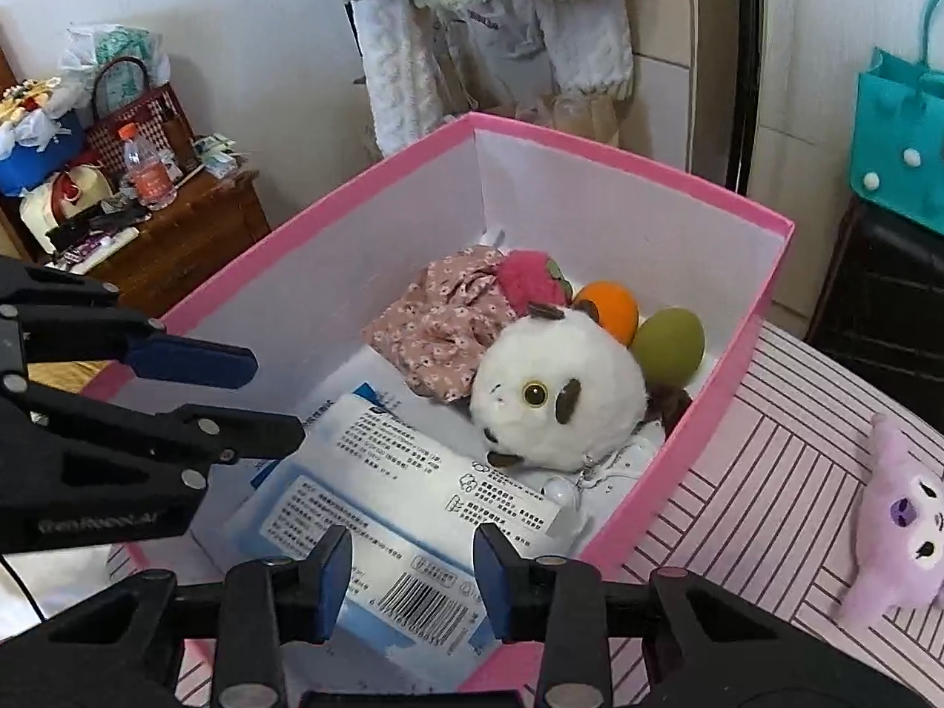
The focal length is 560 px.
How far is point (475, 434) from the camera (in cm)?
29.4
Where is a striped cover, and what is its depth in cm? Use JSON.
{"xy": [749, 463], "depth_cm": 25.2}
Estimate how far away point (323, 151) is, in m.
1.37
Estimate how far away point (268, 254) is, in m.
0.26
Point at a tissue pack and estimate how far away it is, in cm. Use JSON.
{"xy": [408, 494], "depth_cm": 24.1}
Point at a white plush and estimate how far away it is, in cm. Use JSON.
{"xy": [556, 405], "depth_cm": 22.5}
